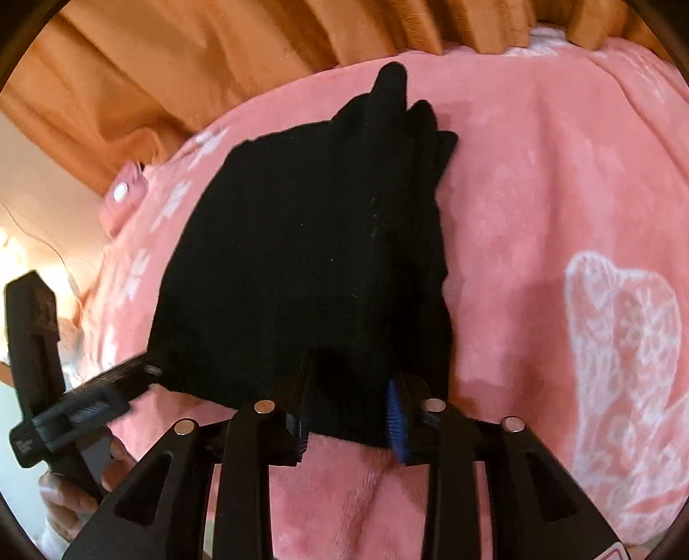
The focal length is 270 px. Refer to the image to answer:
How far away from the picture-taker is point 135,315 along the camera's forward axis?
0.966 ft

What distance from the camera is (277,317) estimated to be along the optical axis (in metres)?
0.164

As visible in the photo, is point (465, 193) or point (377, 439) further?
point (465, 193)

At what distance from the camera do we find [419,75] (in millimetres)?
249

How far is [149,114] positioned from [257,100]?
0.280 m

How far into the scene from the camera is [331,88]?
30.7 centimetres

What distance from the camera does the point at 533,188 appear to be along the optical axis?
0.129 m

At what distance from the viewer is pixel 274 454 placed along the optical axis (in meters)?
0.064

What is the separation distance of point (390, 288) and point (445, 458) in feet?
0.283

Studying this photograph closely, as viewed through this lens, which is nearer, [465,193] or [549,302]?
[549,302]

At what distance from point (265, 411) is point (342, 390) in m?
0.058

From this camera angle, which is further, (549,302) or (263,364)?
(263,364)

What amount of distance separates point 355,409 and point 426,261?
0.277ft

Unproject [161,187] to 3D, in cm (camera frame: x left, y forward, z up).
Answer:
(42.4, 48.5, 21.9)

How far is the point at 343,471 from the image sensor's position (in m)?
0.111

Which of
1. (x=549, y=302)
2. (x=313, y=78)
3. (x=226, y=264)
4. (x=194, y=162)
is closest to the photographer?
(x=549, y=302)

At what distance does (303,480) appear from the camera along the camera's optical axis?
0.380ft

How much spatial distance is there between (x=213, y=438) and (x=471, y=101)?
0.979ft

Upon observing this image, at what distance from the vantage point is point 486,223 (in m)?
0.137

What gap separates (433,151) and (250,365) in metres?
0.192

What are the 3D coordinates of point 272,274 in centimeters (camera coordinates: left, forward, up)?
(5.0, 18.0, 0.4)

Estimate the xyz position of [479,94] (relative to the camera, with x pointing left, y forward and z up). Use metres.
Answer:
(-0.131, 0.190, 0.185)

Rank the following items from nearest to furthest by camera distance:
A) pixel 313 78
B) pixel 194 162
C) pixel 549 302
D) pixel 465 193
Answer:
pixel 549 302, pixel 465 193, pixel 313 78, pixel 194 162
